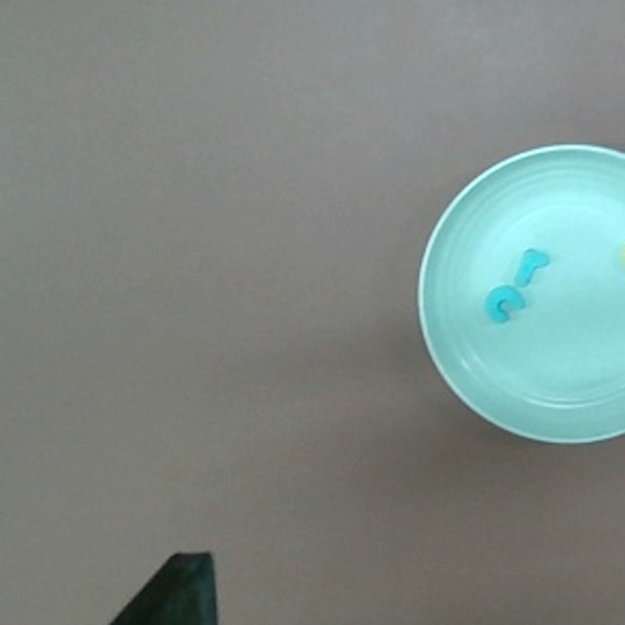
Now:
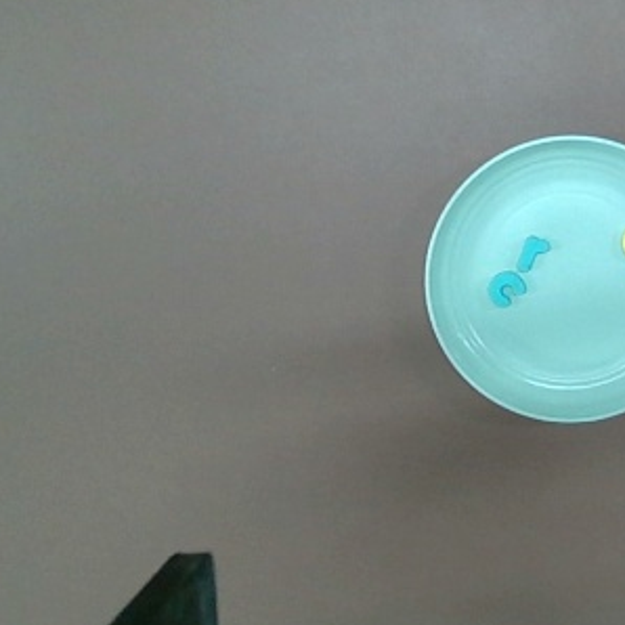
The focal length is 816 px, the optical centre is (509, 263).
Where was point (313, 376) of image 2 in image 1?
[304, 394]
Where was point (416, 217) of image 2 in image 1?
[410, 229]
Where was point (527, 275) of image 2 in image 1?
[525, 290]
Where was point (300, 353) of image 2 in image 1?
[291, 370]
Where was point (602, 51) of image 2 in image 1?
[603, 57]
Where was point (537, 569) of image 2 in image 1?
[537, 593]
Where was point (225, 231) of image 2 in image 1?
[212, 245]
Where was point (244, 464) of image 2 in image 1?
[233, 485]
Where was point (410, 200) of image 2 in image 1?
[403, 212]
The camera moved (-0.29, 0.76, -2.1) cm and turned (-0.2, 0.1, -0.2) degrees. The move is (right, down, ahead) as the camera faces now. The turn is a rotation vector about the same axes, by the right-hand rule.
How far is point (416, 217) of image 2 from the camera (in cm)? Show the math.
Same point in image 1: (410, 229)
Lens distortion: small
Without the rotation = (410, 229) rotated by (0.2, -0.1, 0.2) degrees = (409, 226)
Disparity in y = 226 − 217 = 9 px, too small to triangulate
Estimated depth ≈ 56.9 cm
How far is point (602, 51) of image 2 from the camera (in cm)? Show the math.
Same point in image 1: (603, 57)
Lens distortion: small
Without the rotation = (603, 57) rotated by (0.2, -0.1, 0.2) degrees = (602, 54)
Disparity in y = 54 − 51 = 3 px, too small to triangulate
Estimated depth ≈ 55.4 cm
